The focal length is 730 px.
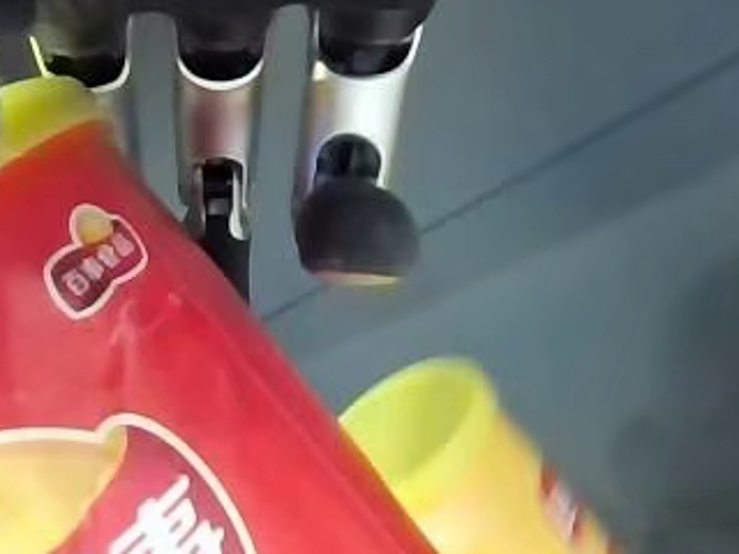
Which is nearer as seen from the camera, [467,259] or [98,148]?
[98,148]

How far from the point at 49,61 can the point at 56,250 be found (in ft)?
0.150

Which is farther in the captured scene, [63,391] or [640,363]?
[640,363]

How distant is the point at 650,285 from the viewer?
38.8 cm

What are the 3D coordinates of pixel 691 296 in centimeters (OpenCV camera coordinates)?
(14.2, 0.8, 38.2)

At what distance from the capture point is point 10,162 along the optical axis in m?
0.087

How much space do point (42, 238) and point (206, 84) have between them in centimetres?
4.8

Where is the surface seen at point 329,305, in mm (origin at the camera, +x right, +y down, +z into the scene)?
(-27, 19, 490)

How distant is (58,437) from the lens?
0.083 meters

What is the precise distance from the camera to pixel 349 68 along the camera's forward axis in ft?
0.385

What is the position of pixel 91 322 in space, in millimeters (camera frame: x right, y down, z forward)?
(-35, 6, 87)

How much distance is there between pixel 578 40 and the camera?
0.341 m

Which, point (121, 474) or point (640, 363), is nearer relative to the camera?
point (121, 474)

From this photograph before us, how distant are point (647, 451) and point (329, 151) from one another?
1.175 feet

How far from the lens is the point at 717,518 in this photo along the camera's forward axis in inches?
17.35

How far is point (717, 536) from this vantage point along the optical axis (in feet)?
1.444

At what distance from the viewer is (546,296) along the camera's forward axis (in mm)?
416

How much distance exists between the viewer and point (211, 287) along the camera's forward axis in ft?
0.330

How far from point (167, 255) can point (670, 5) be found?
0.937 ft

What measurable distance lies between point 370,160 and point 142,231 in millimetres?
52
